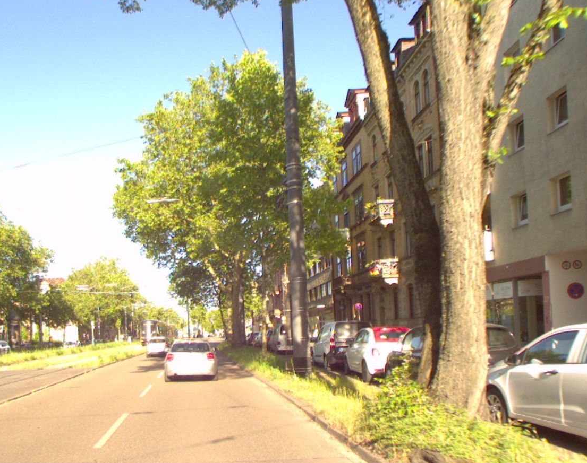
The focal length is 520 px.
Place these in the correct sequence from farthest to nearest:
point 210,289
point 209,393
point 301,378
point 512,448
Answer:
point 210,289 → point 301,378 → point 209,393 → point 512,448

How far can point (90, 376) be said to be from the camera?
18260 millimetres

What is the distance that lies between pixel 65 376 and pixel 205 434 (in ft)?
41.5

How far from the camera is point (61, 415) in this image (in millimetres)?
9093

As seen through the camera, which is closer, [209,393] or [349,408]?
[349,408]

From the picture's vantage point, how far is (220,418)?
29.4 feet

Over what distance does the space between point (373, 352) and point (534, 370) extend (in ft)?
22.6

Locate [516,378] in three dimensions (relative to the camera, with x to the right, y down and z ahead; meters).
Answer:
(2.92, 2.02, 7.51)

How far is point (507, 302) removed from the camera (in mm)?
25075

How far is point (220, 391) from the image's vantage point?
13.0 m

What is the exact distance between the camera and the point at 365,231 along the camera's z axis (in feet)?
136

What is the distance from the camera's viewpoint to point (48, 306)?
69.3m

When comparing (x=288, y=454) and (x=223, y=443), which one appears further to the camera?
(x=223, y=443)

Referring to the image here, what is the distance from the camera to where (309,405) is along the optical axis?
32.3 ft

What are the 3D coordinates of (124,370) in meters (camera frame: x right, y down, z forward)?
(-7.38, 5.88, 20.96)

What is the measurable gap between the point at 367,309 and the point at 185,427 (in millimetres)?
34443

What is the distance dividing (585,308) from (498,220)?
4.93 meters

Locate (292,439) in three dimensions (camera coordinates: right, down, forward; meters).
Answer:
(-0.02, 2.93, 7.15)

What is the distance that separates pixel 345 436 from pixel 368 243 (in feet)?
112

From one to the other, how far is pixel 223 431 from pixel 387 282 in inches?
1148

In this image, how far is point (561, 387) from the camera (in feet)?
21.8

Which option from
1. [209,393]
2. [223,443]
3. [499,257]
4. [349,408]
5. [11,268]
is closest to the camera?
[223,443]

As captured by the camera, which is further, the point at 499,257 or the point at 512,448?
the point at 499,257
